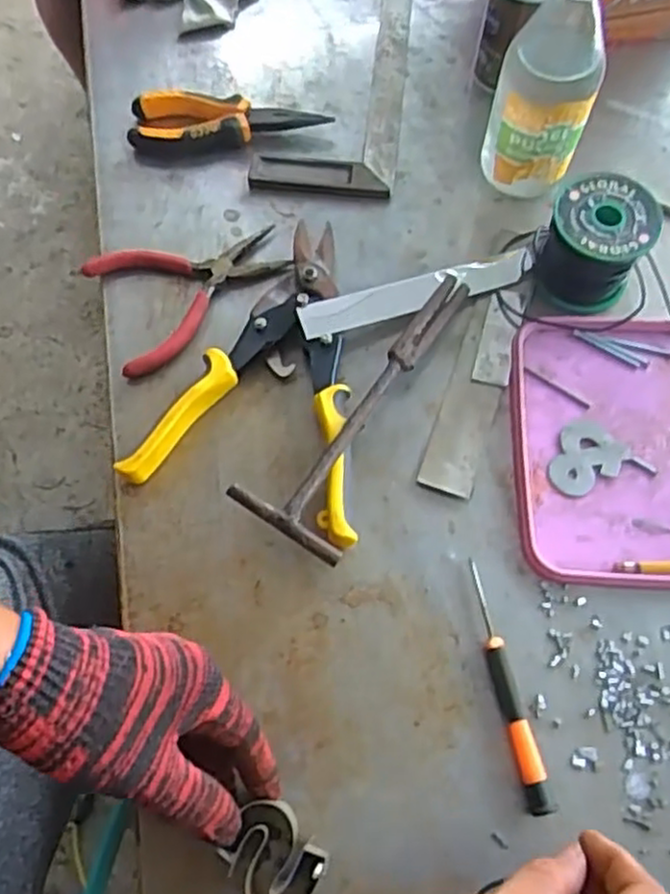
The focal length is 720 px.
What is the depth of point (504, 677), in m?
0.415
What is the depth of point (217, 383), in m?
0.478
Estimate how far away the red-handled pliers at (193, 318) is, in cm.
52.6
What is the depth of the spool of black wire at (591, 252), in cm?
50.3
